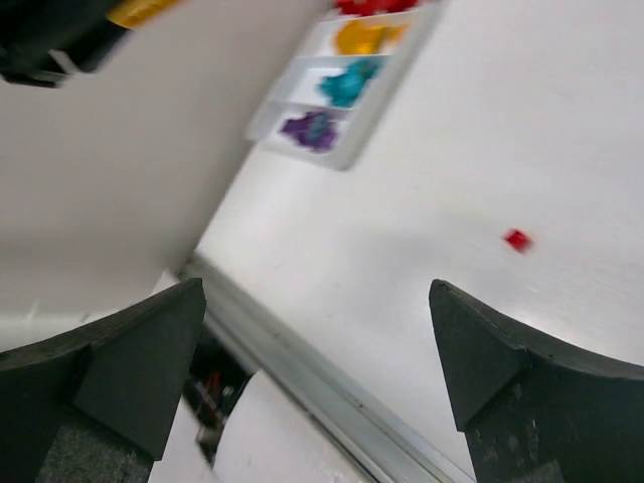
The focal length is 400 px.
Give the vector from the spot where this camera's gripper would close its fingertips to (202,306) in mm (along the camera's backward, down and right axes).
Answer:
(1, 6, -42)

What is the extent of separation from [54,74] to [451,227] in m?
0.380

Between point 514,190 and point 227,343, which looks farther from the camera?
point 227,343

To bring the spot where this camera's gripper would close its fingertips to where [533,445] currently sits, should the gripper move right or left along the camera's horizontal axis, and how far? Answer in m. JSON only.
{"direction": "right", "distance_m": 0.044}

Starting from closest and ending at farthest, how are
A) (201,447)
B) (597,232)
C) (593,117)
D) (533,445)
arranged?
(533,445) < (597,232) < (593,117) < (201,447)

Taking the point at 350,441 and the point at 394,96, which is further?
the point at 394,96

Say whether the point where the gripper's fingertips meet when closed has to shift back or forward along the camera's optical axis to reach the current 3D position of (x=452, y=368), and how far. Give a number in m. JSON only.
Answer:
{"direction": "back", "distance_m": 0.028}

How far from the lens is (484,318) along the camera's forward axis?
10.2 centimetres

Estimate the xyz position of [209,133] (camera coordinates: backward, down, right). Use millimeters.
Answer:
(-799, -214, -246)

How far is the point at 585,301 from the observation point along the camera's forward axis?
32.9cm

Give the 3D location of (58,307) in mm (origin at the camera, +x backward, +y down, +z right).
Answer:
(-719, 127, -501)

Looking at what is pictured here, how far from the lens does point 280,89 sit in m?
0.769

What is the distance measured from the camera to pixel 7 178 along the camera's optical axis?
0.624m

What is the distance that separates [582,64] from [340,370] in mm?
429

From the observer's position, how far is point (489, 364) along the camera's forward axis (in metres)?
0.094

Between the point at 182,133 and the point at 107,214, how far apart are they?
20.9 centimetres

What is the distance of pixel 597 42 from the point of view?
0.417 meters

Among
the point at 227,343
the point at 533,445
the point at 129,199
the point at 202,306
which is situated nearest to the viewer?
the point at 533,445

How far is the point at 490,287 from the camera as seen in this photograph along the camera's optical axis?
0.386 m

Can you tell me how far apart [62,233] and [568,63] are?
0.801 m

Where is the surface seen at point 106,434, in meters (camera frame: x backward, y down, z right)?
(-0.086, 0.043, -0.050)

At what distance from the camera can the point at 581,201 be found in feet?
1.192

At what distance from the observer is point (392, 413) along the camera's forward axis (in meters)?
0.400

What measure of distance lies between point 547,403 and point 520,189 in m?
0.382

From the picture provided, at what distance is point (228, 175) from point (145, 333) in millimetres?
779

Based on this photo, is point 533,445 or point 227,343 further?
point 227,343

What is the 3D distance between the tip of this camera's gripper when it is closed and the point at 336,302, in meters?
0.360
